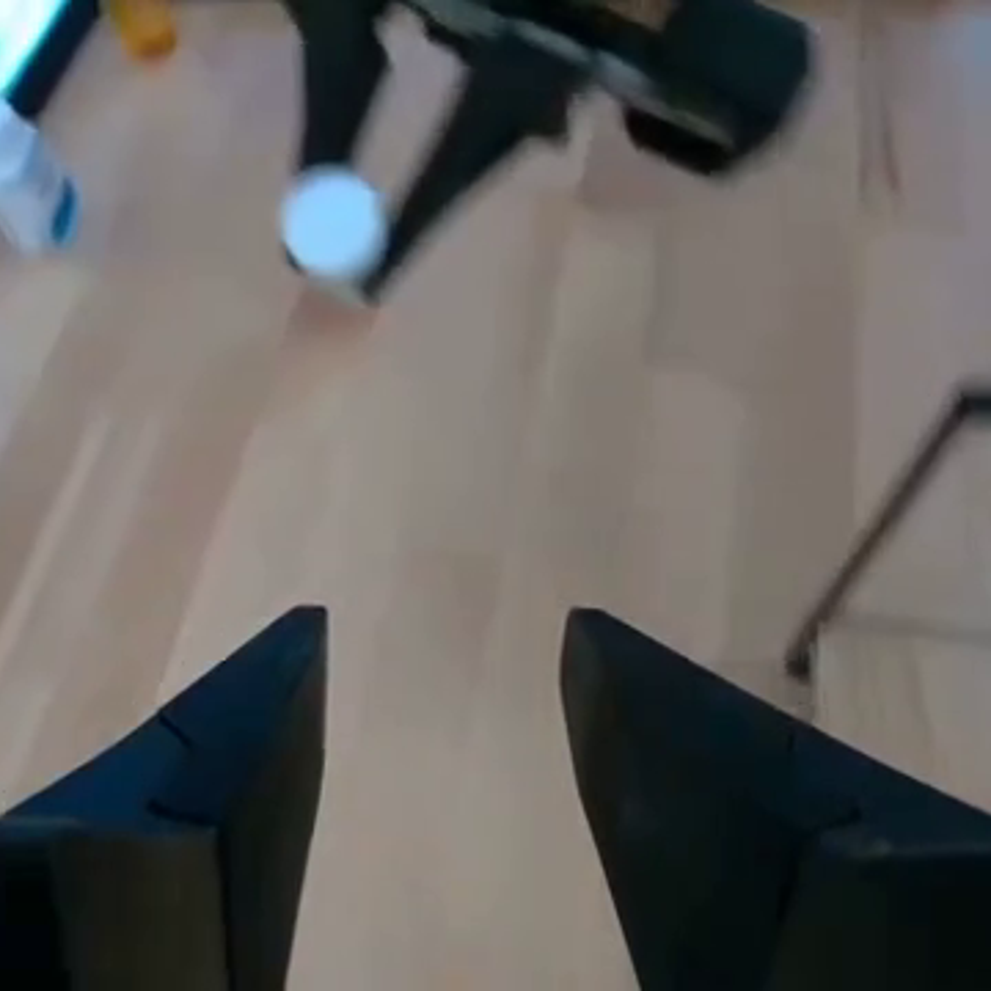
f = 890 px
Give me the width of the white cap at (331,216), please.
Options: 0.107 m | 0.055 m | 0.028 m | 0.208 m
0.028 m

